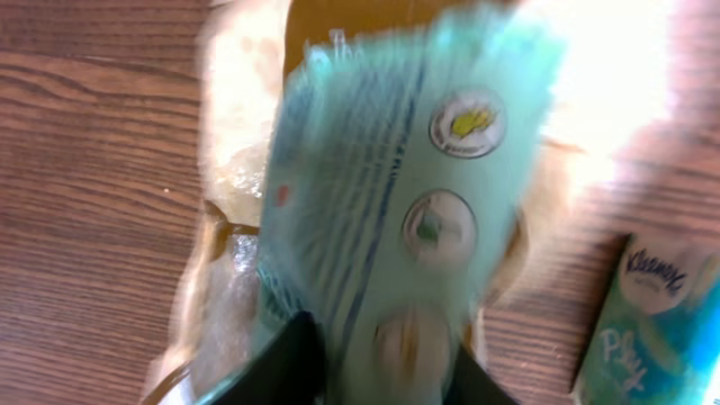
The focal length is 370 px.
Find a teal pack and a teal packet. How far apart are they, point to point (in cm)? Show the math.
Teal pack: at (413, 111), depth ≈ 12.5 cm
Teal packet: at (650, 363), depth ≈ 11.1 cm
Difference in the image plane ≈ 10.8 cm
Depth difference = 12.5 − 11.1 = 1.4 cm
Straight-line distance = √(difference in the image plane² + depth difference²) = √(10.8² + 1.4²) = 10.9 cm
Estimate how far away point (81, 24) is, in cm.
15.8
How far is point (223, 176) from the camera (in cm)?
15.1
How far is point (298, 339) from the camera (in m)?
0.077
